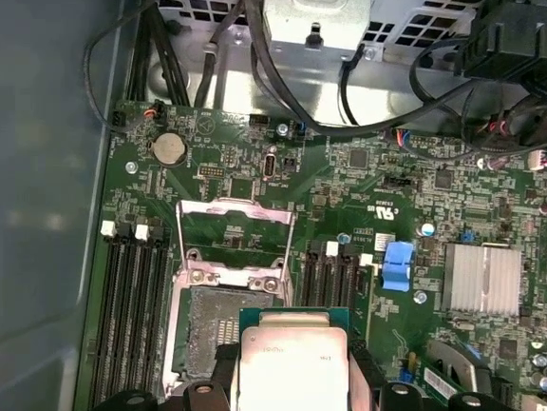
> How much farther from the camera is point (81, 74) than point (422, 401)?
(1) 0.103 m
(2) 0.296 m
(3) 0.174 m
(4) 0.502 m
(1)
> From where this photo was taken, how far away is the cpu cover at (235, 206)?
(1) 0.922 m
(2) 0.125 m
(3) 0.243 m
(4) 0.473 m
(3)
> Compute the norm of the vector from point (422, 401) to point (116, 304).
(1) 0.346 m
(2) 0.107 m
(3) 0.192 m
(3)
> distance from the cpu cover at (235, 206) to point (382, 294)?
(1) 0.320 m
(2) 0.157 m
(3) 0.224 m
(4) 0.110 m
(4)
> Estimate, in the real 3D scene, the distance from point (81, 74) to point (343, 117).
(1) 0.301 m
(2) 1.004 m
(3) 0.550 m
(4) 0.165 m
(4)
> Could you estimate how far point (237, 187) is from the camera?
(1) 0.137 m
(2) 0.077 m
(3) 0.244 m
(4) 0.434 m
(3)
